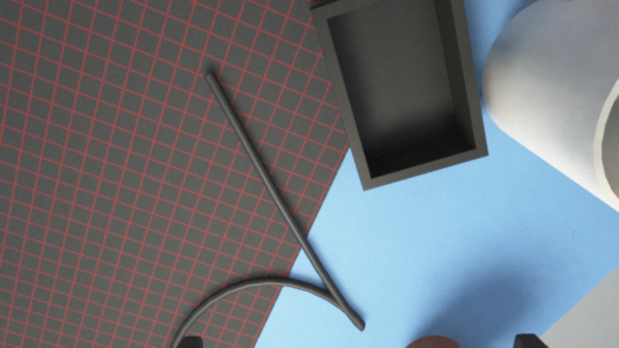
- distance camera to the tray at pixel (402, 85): 258 millimetres
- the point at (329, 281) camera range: 307 millimetres
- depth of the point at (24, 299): 315 millimetres
